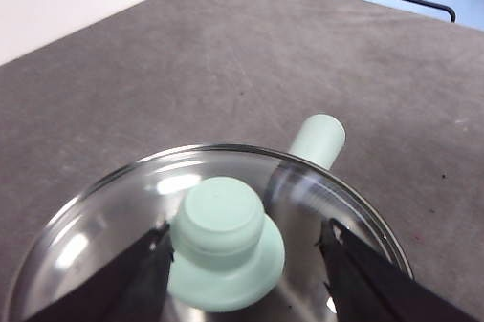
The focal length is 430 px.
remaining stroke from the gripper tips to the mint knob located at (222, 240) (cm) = 1.9
